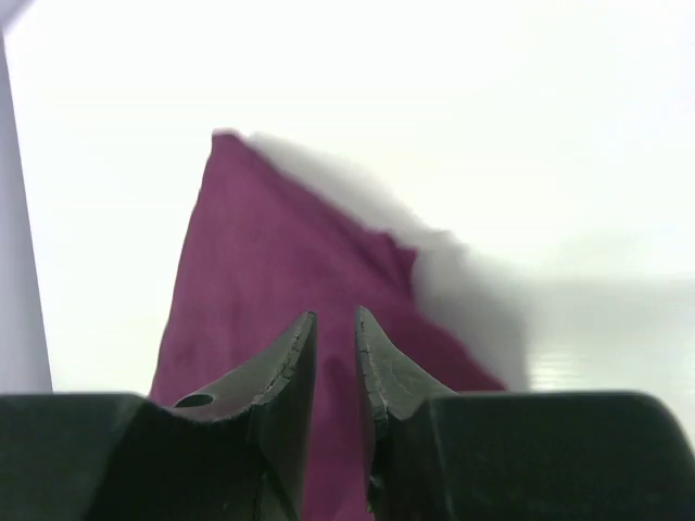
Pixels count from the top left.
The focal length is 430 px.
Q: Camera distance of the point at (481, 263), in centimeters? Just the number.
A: 27
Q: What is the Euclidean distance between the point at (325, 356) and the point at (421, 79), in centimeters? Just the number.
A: 19
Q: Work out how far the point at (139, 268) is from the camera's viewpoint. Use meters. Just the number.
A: 0.48
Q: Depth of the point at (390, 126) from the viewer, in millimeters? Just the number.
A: 301
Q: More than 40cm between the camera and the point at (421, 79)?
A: no
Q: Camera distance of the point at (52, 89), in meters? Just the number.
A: 0.56
